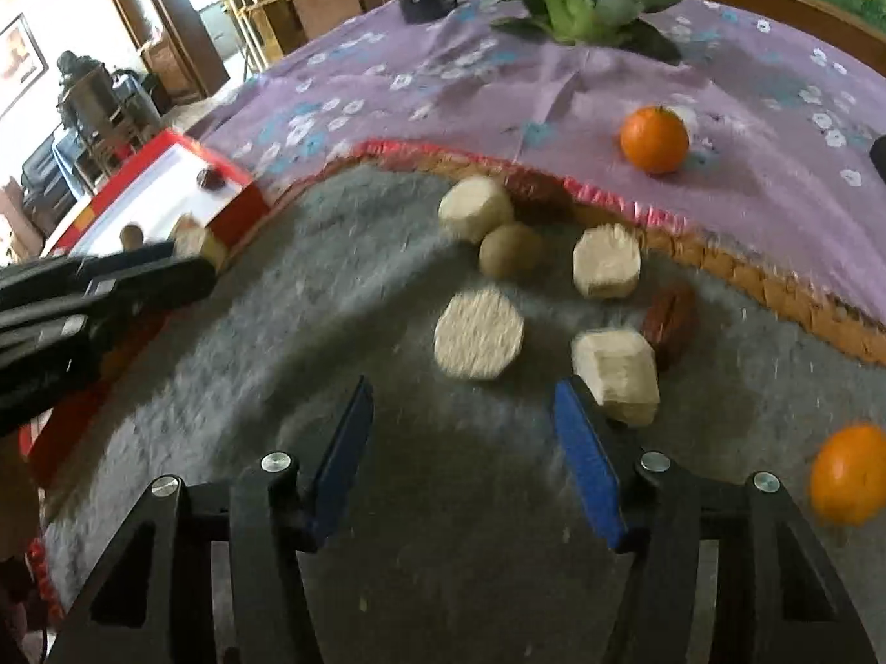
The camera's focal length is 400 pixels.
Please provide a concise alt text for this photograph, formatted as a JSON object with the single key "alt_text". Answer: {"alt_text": "A gripper with blue-lined fingers above a grey cloth scattered with pale chunks and small brown and dark red items"}
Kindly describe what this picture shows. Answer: The picture shows a robotic gripper over a grey cloth holding pale chunks, a round brown item, dark red oblong items and an orange fruit, with a purple tablecloth and part of a room beyond.
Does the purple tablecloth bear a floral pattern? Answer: Yes, it does.
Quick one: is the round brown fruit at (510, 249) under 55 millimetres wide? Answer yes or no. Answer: yes
